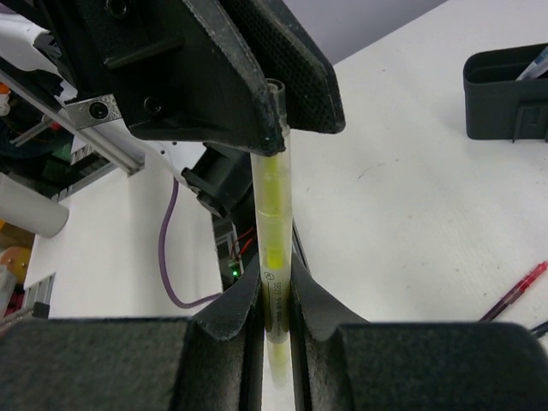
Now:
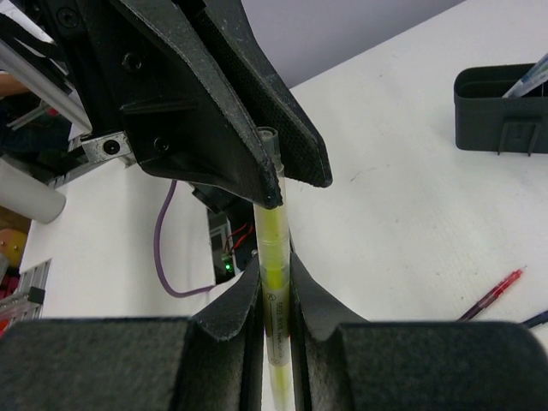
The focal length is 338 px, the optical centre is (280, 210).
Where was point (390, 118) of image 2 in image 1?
[396, 112]
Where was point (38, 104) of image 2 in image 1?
[41, 119]
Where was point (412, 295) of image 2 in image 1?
[430, 294]
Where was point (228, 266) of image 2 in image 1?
[235, 273]
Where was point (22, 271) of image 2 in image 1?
[27, 287]
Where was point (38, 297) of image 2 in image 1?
[42, 312]
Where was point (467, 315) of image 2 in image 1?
[492, 312]
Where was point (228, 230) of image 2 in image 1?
[234, 236]
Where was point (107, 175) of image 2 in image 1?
[109, 186]
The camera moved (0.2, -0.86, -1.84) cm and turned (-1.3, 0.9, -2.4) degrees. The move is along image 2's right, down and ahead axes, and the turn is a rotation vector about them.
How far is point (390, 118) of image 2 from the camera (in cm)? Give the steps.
Same point in image 1: (396, 112)
Lens distortion: small
With the camera's turn undone = (396, 112) rotated by (1.3, -0.9, 2.4) degrees = (395, 109)
Disparity in y = 109 − 118 = -9 px, too small to triangulate
Estimated depth ≈ 53.6 cm
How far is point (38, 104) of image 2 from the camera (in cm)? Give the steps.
Same point in image 1: (41, 119)
Lens distortion: small
With the camera's turn undone = (41, 119) rotated by (1.3, -0.9, 2.4) degrees = (36, 99)
Disparity in y = 99 − 104 = -5 px, too small to triangulate
Estimated depth ≈ 124.1 cm
